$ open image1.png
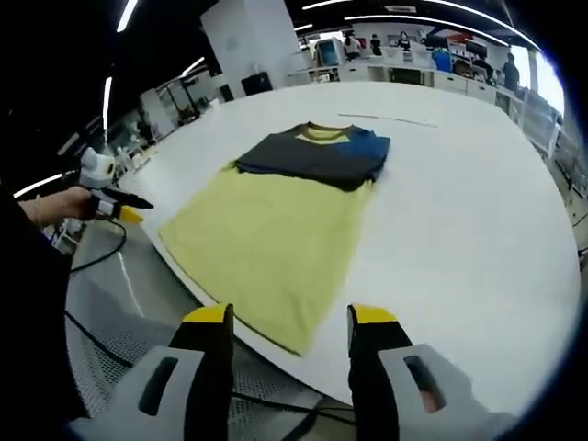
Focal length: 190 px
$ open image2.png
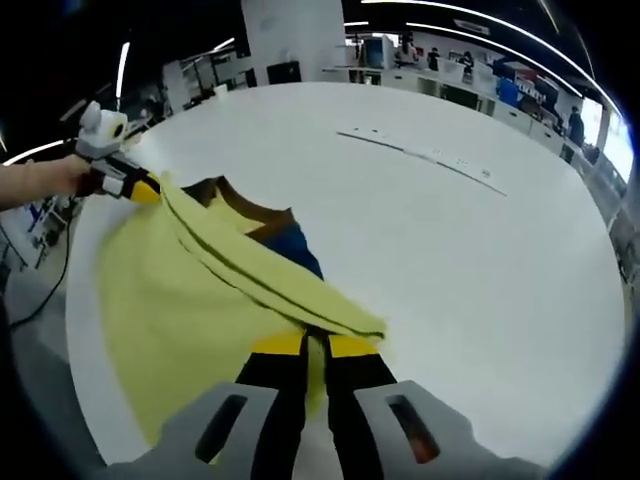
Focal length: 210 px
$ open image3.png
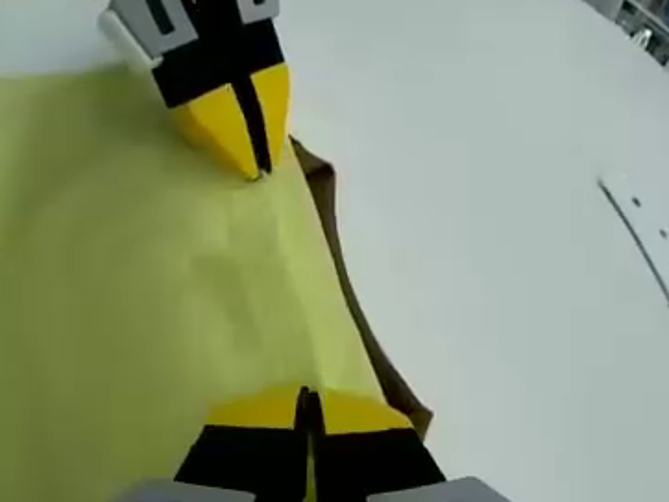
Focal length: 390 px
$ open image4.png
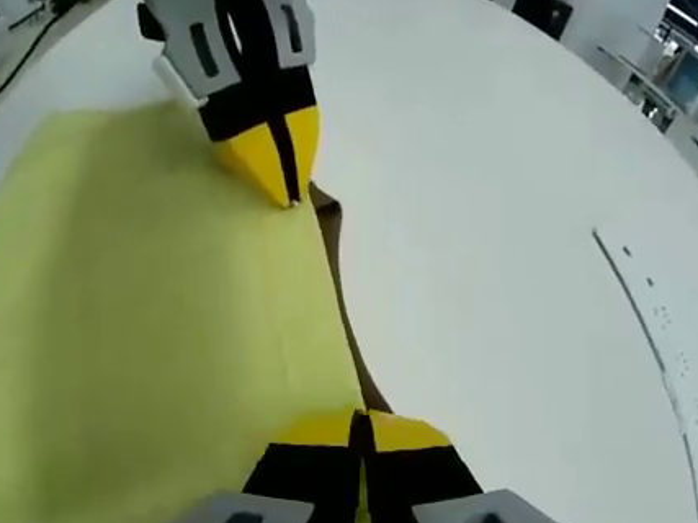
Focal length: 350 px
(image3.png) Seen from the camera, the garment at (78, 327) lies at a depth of 5 inches.
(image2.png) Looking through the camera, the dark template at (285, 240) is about 7 inches away.
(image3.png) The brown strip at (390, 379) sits 5 inches from the camera.
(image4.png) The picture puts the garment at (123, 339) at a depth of 5 inches.
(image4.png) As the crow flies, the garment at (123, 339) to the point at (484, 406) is 6 inches.
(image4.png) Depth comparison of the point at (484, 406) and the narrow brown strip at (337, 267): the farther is the narrow brown strip at (337, 267).
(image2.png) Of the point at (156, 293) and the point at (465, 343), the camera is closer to the point at (465, 343).
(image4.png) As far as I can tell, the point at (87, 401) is 4 inches from the camera.
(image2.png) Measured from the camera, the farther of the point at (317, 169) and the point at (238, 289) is the point at (317, 169).
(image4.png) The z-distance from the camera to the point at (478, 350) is 6 inches.
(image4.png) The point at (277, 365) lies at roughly 5 inches from the camera.
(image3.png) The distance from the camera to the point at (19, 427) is 4 inches.
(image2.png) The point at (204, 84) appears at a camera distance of 171 inches.
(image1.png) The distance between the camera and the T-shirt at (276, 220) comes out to 11 inches.
